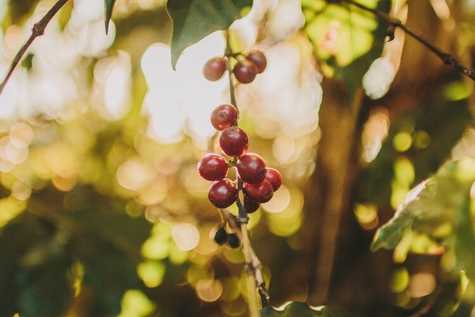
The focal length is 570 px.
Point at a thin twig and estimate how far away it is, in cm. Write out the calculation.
Position in the image: (253, 257)
Endpoints: (226, 208), (268, 305)
Size in the image = sqrt((268 - 226)**2 + (305 - 208)**2) = 106 px
Real size ~ 4.5 cm
Distance = focal length * real size / size in the image = 570 * 4.5 / 106 = 24.2 cm
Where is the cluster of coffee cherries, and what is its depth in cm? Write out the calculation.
Position in the image: (242, 161)
Endpoints: (215, 108), (253, 211)
Size in the image = sqrt((253 - 215)**2 + (211 - 108)**2) = 110 px
Real size ~ 5.1 cm
Distance = focal length * real size / size in the image = 570 * 5.1 / 110 = 26.4 cm
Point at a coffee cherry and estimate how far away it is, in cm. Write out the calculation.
Position in the image: (213, 167)
Endpoints: (197, 165), (227, 168)
Size in the image = sqrt((227 - 197)**2 + (168 - 165)**2) = 30 px
Real size ~ 1.4 cm
Distance = focal length * real size / size in the image = 570 * 1.4 / 30 = 26.6 cm
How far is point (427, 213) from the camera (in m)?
0.281
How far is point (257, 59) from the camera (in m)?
0.303
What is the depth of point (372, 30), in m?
0.298
